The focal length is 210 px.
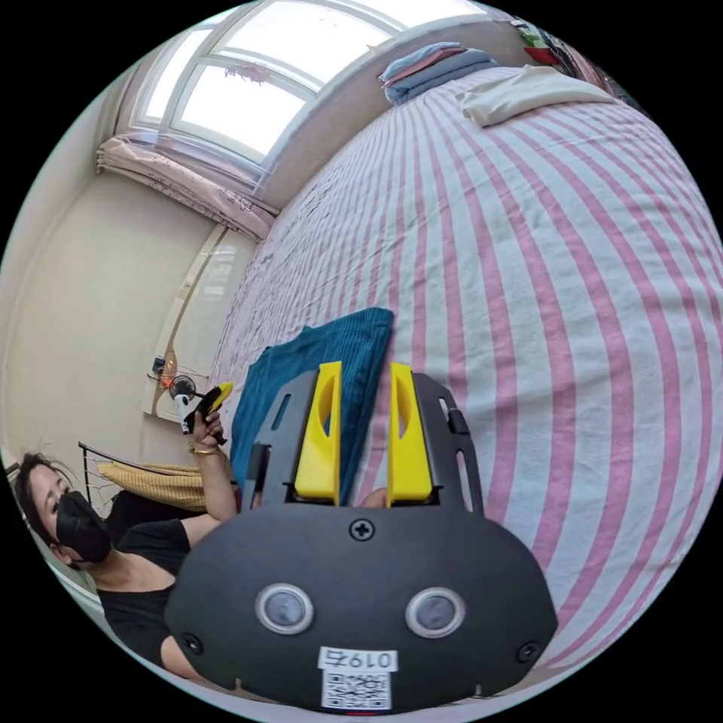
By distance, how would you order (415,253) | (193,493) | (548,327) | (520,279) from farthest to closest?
(193,493) > (415,253) > (520,279) > (548,327)

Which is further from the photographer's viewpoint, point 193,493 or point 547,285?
point 193,493

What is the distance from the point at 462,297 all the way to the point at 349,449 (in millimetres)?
189

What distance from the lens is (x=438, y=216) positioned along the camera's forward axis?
0.226 m

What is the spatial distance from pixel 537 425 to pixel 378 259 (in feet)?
0.960

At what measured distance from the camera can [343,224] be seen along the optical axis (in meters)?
0.466

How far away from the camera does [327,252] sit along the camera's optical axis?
475 millimetres

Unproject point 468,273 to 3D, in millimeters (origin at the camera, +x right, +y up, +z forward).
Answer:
(99, 91, 176)

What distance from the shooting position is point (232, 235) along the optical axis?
190.2cm

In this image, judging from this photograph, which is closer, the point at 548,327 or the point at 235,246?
the point at 548,327

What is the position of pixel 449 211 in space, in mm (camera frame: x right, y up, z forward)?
(108, 199, 213)

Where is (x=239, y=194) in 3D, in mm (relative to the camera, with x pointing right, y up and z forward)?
(-1356, 1870, 1578)

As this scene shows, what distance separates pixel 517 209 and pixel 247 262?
2.612 meters

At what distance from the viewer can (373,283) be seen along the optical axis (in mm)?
289

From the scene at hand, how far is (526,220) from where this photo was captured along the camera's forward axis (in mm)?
134

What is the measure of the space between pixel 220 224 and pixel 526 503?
307.3 cm

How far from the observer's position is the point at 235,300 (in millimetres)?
1802

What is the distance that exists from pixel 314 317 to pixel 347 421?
0.854ft

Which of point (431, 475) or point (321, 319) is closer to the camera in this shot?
point (431, 475)

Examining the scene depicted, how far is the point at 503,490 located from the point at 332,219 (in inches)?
27.77

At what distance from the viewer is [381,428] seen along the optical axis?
0.698 feet

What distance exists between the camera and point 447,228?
21.0cm

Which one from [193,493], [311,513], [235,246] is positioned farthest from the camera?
[235,246]
